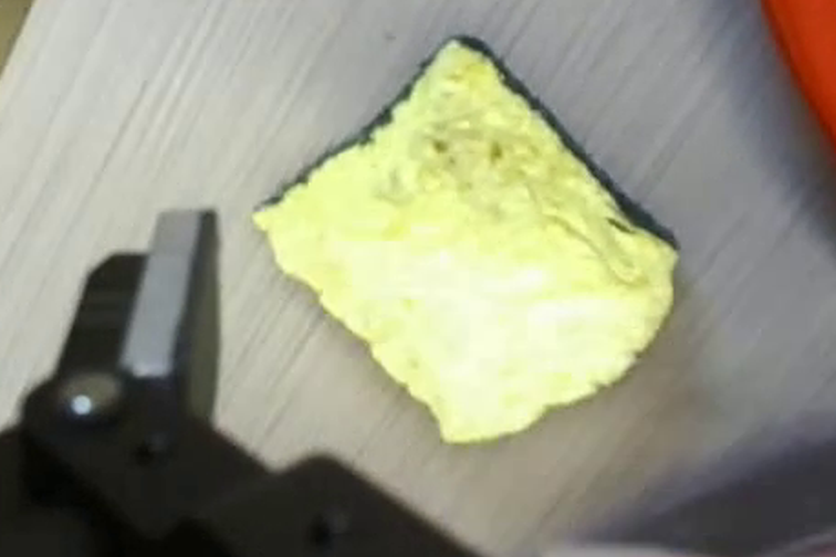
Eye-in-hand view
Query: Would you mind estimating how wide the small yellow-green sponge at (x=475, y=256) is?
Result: It measures about 6.5cm.
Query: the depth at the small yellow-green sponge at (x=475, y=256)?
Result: 23.7cm from the camera.
